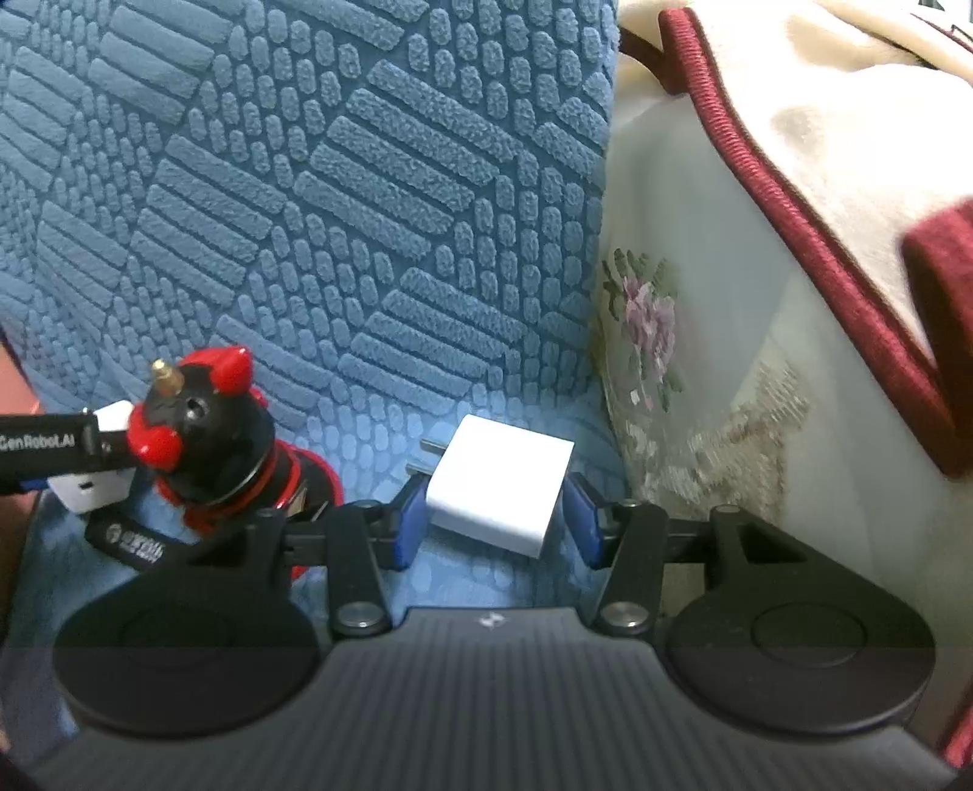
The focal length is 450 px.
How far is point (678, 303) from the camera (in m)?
0.135
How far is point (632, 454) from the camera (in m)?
0.174
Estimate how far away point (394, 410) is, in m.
0.217
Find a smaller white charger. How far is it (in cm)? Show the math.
Pixel: (494, 487)
Edges: (477, 539), (513, 426)
Size in the image = √((513 − 477)² + (539 − 426)²) = 119 px
True size ≈ 3.9 cm
Depth = focal length × true size ÷ size in the image = 450 × 3.9 ÷ 119 = 14.7 cm
